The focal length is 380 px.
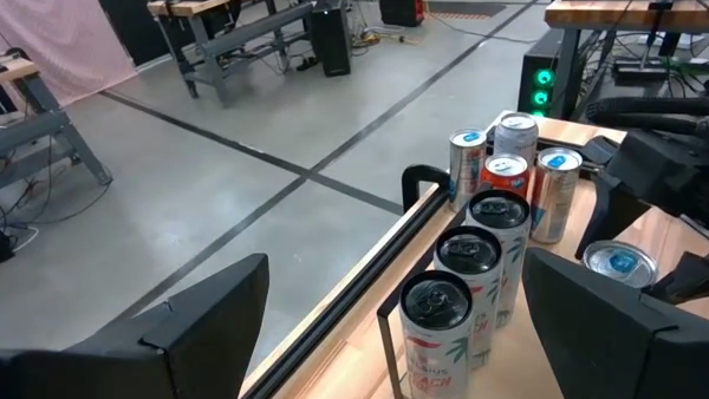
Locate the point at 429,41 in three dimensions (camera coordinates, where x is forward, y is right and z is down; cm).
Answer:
(392.8, 76.7, -161.4)

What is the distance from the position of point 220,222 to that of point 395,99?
1668mm

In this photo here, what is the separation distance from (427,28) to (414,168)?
4063 mm

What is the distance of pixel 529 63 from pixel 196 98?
113.52 inches

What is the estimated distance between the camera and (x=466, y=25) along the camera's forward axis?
4200mm

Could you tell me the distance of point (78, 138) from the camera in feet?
8.118

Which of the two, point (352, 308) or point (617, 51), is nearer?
point (352, 308)

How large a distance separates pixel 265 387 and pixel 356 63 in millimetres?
3668

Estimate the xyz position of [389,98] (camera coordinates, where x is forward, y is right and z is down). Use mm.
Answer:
(3053, 276, -802)

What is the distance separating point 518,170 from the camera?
1.688 ft

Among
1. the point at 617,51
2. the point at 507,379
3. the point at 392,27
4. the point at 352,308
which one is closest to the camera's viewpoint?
the point at 507,379

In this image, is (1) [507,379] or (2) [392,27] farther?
(2) [392,27]

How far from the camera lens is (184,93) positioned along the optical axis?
374.1cm

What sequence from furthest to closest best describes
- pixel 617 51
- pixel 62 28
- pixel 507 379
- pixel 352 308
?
pixel 62 28 → pixel 617 51 → pixel 352 308 → pixel 507 379

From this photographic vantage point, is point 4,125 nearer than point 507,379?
No

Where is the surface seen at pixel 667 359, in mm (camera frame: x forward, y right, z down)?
(61, 50, 26)

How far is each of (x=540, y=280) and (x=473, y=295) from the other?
0.760 ft

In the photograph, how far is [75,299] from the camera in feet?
5.920

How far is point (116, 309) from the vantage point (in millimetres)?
1713

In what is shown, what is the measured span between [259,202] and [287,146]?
61.1cm

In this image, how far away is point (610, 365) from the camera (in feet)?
0.239

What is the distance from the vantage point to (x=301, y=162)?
2.481 metres

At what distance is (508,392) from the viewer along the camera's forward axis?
37.7cm
